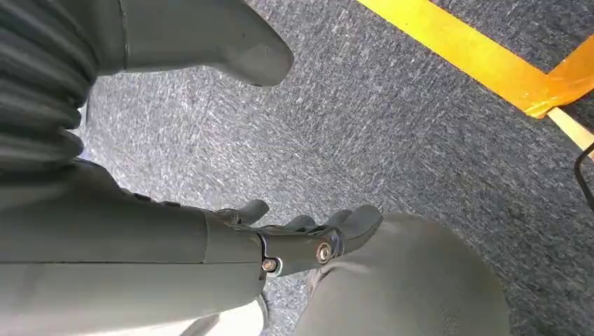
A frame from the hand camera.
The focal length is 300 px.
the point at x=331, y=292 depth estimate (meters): 0.259
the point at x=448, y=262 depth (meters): 0.236
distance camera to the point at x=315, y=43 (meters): 0.651
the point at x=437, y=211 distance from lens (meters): 0.645
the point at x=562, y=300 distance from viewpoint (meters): 0.586
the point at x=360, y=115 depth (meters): 0.657
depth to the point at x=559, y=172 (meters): 0.518
